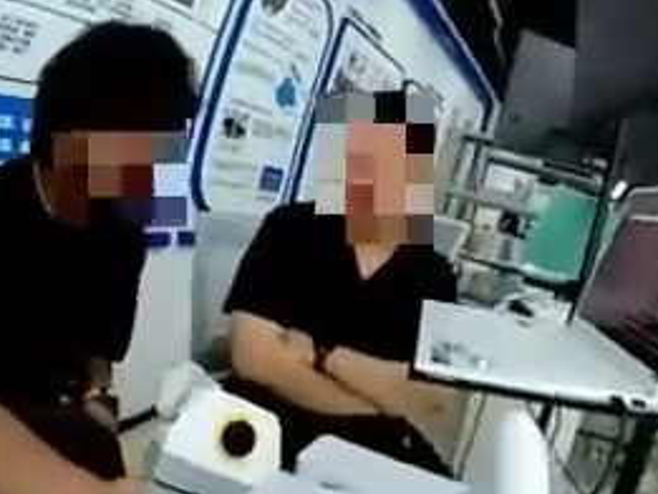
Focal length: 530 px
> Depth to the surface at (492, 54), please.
Maybe 4.64 m.
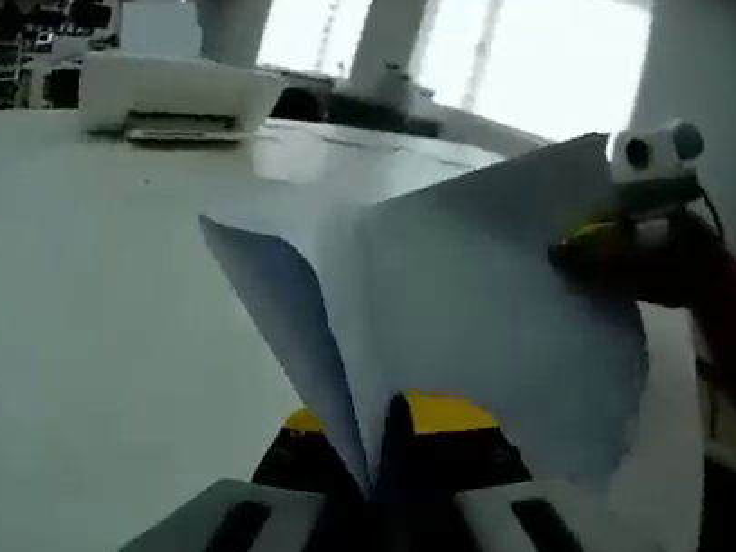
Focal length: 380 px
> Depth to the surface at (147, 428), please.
Maybe 0.15 m.
